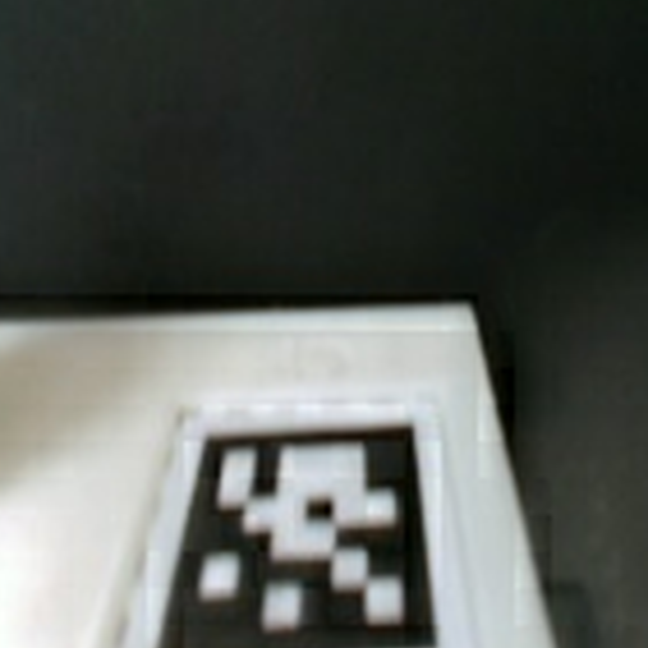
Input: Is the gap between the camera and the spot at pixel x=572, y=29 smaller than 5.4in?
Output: yep
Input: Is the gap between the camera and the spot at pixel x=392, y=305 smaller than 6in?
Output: yep
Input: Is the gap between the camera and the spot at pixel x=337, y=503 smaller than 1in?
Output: nope
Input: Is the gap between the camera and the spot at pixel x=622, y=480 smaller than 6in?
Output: yep
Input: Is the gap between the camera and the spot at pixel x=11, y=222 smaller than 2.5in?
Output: nope
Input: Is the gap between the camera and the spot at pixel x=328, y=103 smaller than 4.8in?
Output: yep
